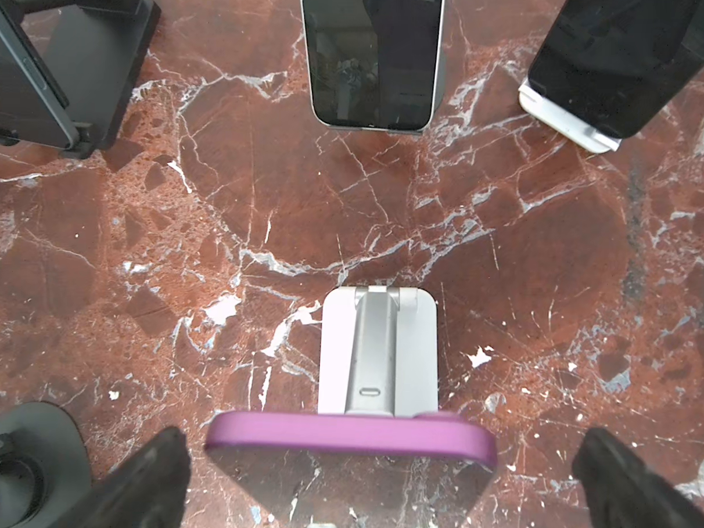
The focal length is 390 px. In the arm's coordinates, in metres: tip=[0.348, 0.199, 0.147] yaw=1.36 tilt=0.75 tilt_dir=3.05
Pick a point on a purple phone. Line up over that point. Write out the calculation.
Purple phone: at (359, 481)
Going straight down, the gripper lands at: (373, 446)
Gap right in the picture ~ -0.006 m
Gap up in the picture ~ -0.011 m
Picture right, in the arm's axes = (cos(yaw), sin(yaw)) = (cos(1.36), sin(1.36)) = (0.209, 0.978)
Picture up, in the arm's axes = (-sin(yaw), cos(yaw)) = (-0.978, 0.209)
Move = gap right * picture right + gap up * picture up = -0.006 * (0.209, 0.978) + (-0.011) * (-0.978, 0.209) = (0.010, -0.008) m
Target = tip + move = (0.348, 0.199) + (0.010, -0.008) = (0.358, 0.191) m
Length of the move = sqrt(0.010**2 + (-0.008)**2) = 0.013 m
Lined up before moving (within 0.02 m)? 0.013 < 0.02, so yes
